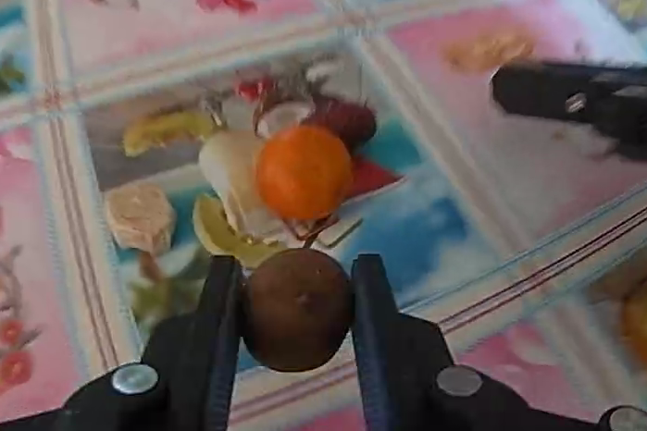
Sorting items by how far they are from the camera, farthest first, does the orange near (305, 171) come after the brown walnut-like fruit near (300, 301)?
no

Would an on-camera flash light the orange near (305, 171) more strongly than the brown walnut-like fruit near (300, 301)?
no

